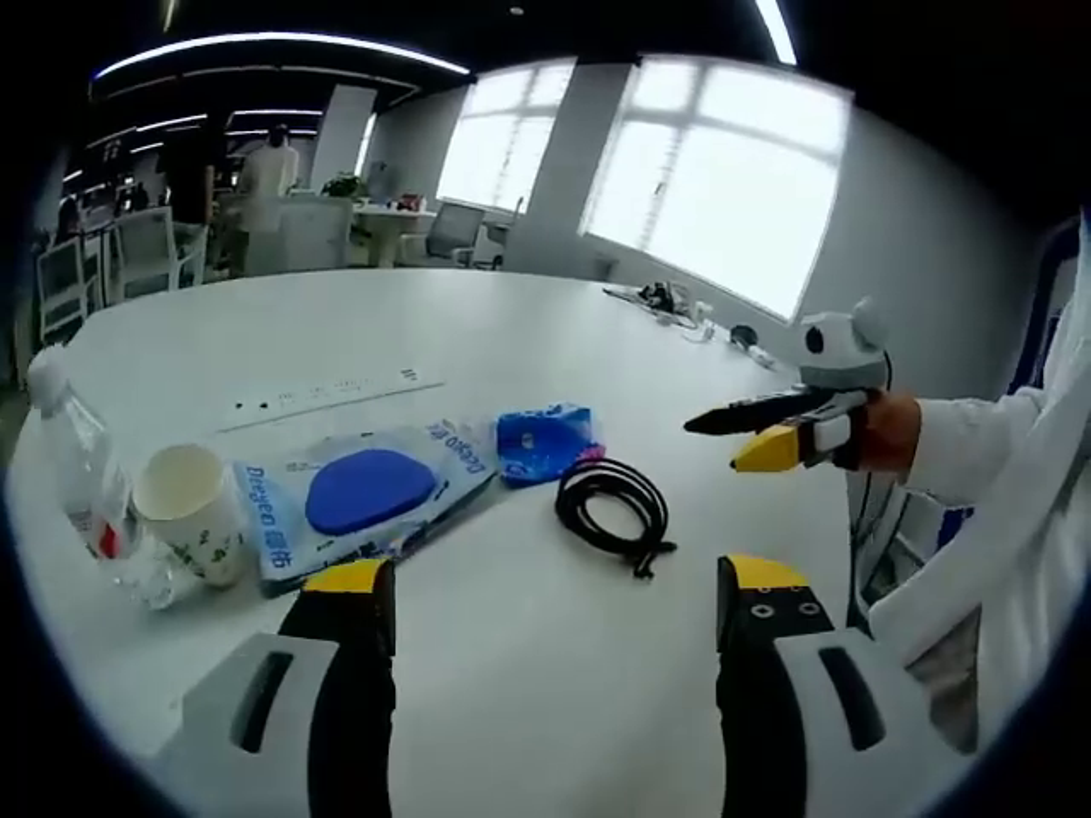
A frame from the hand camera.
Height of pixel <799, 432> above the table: 16.6 centimeters
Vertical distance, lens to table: 23.1 centimeters
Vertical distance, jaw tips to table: 12.9 centimeters
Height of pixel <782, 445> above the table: 15.5 centimeters
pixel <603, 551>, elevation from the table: 0.0 centimeters
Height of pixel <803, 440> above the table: 16.2 centimeters
